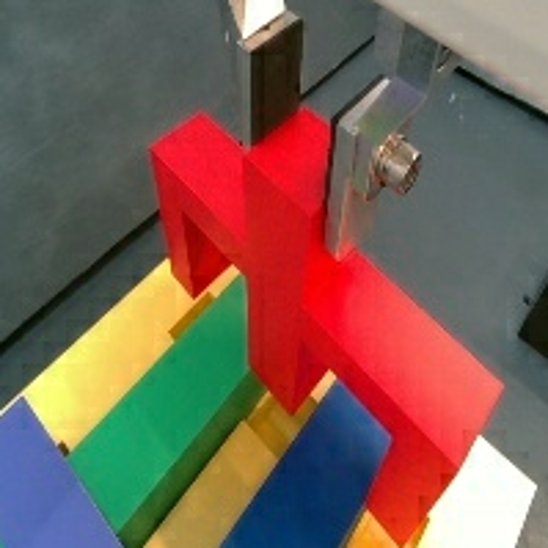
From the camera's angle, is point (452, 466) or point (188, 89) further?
point (188, 89)

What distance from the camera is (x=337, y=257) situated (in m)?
0.13

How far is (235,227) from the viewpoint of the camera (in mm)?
172

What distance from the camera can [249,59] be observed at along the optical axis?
12.6cm

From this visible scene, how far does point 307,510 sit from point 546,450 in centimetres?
19.4

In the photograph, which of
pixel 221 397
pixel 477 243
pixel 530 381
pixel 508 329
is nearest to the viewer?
pixel 221 397

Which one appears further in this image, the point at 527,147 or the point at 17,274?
the point at 527,147

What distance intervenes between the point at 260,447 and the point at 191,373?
0.05m

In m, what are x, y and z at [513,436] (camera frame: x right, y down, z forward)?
(0.161, 0.082, 0.285)

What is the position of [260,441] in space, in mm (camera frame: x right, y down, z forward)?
(-7, 66, 224)

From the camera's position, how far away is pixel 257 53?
12.7 cm

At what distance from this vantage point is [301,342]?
6.68 inches

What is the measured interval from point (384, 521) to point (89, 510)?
11.5 cm

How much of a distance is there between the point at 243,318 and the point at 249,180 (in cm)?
9.5

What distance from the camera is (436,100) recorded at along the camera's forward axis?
484 millimetres

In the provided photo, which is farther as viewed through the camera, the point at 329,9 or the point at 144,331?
the point at 329,9

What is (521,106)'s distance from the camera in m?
0.48

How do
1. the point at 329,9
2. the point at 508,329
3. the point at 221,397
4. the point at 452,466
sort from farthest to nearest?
the point at 329,9 → the point at 508,329 → the point at 221,397 → the point at 452,466

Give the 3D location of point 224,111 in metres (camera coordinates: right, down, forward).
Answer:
(-0.047, -0.117, 0.415)

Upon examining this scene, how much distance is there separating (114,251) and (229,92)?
15.9 cm

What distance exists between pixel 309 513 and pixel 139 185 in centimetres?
26.0

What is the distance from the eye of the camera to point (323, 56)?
0.49 meters

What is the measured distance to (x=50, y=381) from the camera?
23.8cm
